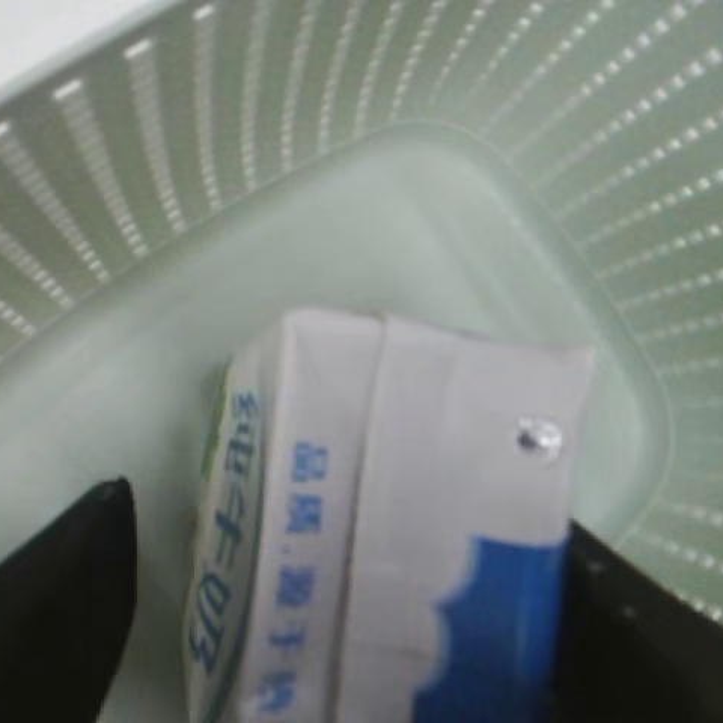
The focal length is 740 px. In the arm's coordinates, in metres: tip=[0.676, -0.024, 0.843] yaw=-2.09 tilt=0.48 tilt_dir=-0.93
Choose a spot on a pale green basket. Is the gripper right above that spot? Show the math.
Pale green basket: pixel (42, 271)
Going straight down, the gripper lands at: (314, 540)
Offset right in the picture ≈ -0.050 m
Offset up in the picture ≈ 0.049 m
Picture right, in the arm's axes = (cos(yaw), sin(yaw)) = (cos(-2.09), sin(-2.09)) = (-0.496, -0.868)
Picture up, in the arm's axes = (-sin(yaw), cos(yaw)) = (0.868, -0.496)
Move = offset right · picture right + offset up · picture up = -0.050 · (-0.496, -0.868) + 0.049 · (0.868, -0.496) = (0.067, 0.019) m
New position = tip + move = (0.676, -0.024) + (0.067, 0.019) = (0.743, -0.005) m
Distance to move = √(0.067² + 0.019²) = 0.070 m
Lined up (within 0.02 m)? 0.070 ≥ 0.02, so no
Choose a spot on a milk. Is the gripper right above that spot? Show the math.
Milk: pixel (387, 514)
Going straight down, the gripper lands at: (314, 540)
Offset right in the picture ≈ -0.001 m
Offset up in the picture ≈ 0.011 m
Picture right, in the arm's axes = (cos(yaw), sin(yaw)) = (cos(-2.09), sin(-2.09)) = (-0.496, -0.868)
Picture up, in the arm's axes = (-sin(yaw), cos(yaw)) = (0.868, -0.496)
Move = offset right · picture right + offset up · picture up = -0.001 · (-0.496, -0.868) + 0.011 · (0.868, -0.496) = (0.010, -0.005) m
New position = tip + move = (0.676, -0.024) + (0.010, -0.005) = (0.686, -0.029) m
Distance to move = √(0.010² + (-0.005)²) = 0.011 m
Lined up (within 0.02 m)? 0.011 < 0.02, so yes
